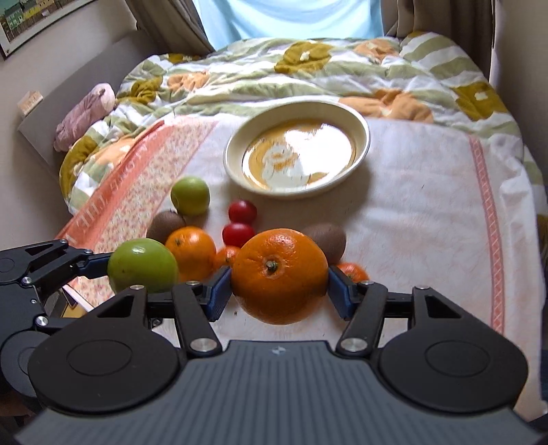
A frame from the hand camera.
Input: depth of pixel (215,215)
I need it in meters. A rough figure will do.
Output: Roughly 0.33 m from the viewpoint.
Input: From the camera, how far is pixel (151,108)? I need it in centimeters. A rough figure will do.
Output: That's 104 cm.
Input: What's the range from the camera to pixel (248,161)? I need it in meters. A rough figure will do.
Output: Estimated at 0.37 m.
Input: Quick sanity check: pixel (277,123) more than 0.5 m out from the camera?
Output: No.
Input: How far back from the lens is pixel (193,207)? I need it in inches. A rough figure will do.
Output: About 12 in from the camera.
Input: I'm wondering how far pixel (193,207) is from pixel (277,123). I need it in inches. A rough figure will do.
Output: About 8 in apart.
